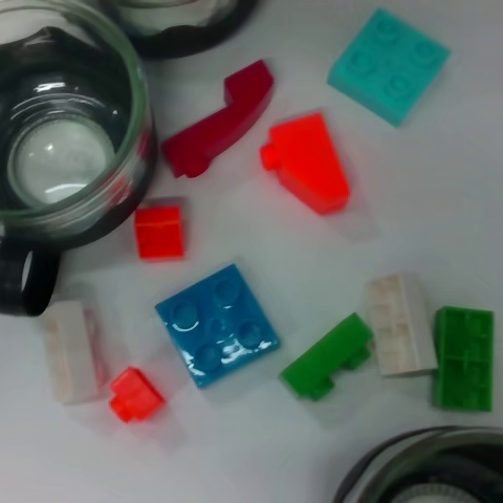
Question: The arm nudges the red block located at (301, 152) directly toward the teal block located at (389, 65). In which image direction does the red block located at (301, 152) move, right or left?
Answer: Right.

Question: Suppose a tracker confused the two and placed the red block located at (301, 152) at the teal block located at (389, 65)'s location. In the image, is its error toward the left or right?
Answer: Right.

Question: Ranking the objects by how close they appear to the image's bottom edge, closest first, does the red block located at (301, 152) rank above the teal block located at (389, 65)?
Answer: Yes.

